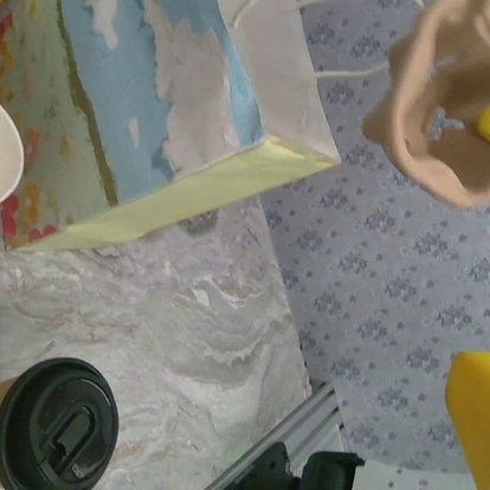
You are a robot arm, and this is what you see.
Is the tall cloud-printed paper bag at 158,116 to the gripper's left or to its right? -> left
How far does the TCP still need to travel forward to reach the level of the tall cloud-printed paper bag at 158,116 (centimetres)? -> About 22 cm along the axis.
